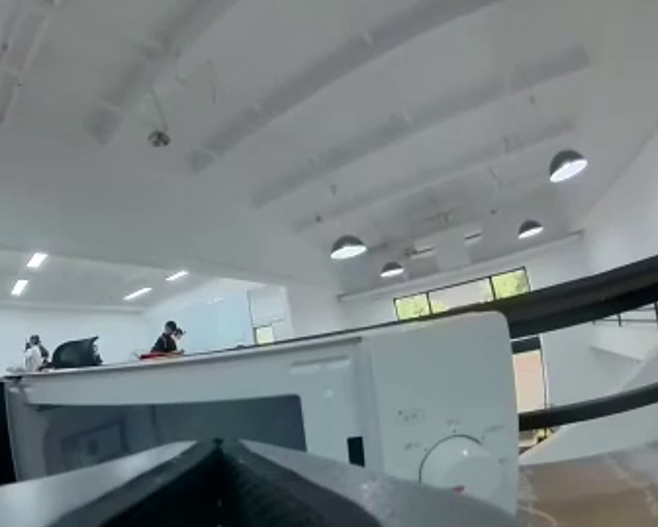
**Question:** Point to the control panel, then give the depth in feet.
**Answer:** column 451, row 408, 0.5 feet

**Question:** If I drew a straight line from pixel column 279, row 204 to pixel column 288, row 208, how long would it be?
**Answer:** 0.9 feet

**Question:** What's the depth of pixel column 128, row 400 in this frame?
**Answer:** 0.6 feet

